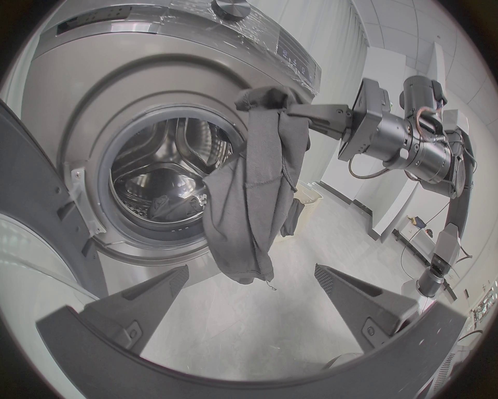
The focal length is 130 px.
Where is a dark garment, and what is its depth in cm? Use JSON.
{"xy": [163, 210], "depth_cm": 38.6}
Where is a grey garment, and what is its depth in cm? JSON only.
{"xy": [249, 198], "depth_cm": 15.5}
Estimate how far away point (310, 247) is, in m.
0.890
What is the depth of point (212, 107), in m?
0.190
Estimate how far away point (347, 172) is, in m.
1.947
